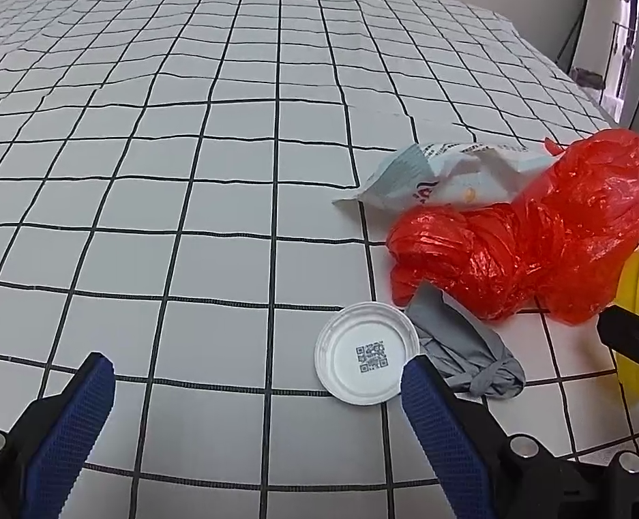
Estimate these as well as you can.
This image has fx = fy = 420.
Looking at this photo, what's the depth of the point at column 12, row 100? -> about 25.5 cm
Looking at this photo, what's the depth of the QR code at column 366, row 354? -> about 16.4 cm
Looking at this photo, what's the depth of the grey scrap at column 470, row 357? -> about 16.1 cm
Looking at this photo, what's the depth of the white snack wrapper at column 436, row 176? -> about 16.5 cm
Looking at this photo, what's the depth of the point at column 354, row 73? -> about 32.0 cm
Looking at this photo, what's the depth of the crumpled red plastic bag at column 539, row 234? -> about 16.5 cm
